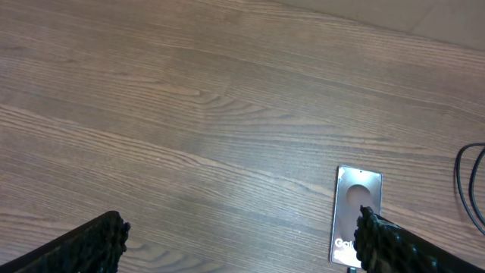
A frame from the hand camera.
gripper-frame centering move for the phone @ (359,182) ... right: 20.5 centimeters, down: 19.0 centimeters
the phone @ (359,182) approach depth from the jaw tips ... 28.3 centimeters
